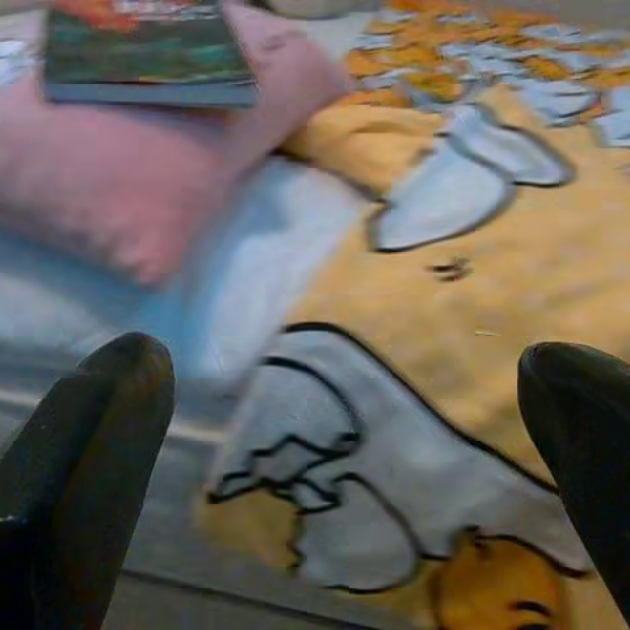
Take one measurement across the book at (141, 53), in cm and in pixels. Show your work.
True span ≈ 13.6 cm
Edges: (45, 53), (242, 53)
Span in the image = 242 - 45 = 197 px
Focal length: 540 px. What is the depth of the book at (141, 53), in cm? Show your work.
Depth = focal length × true span / span in the image = 540 × 13.6 / 197 = 37.3 cm
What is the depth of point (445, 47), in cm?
92.9
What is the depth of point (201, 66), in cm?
37.4
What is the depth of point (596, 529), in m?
0.082
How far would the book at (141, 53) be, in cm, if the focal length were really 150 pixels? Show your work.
Depth = focal length × true span / span in the image = 150 × 13.6 / 197 = 10.4 cm
